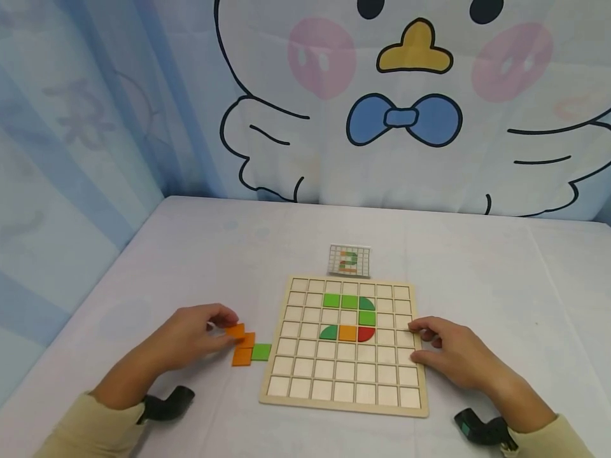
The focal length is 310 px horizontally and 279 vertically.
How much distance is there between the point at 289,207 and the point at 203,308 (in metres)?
0.337

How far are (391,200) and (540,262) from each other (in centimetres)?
32.4

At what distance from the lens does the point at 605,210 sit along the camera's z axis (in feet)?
1.948

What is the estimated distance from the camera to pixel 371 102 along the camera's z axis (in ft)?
1.728

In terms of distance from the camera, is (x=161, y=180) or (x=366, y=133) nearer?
(x=366, y=133)

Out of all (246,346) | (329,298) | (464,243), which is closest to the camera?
(246,346)

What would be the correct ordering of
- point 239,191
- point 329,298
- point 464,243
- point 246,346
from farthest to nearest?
point 239,191
point 464,243
point 329,298
point 246,346

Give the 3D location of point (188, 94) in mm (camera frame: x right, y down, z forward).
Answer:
(-193, -247, 541)

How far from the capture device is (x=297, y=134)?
2.025ft

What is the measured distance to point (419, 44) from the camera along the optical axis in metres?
0.471

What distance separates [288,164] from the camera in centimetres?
67.0

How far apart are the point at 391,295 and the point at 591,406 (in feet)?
1.007

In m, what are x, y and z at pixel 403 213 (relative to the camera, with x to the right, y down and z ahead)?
(0.223, -0.038, 0.685)

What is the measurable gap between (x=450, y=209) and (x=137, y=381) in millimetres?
642

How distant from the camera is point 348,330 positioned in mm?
474

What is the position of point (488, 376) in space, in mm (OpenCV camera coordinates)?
(214, 192, 339)

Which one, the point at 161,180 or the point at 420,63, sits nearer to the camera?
the point at 420,63

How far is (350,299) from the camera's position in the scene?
20.24 inches

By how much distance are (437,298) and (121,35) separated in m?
0.700

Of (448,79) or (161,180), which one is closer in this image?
(448,79)

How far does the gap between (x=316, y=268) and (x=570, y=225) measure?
1.837ft

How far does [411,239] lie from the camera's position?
2.022ft

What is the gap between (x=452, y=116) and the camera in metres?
0.521
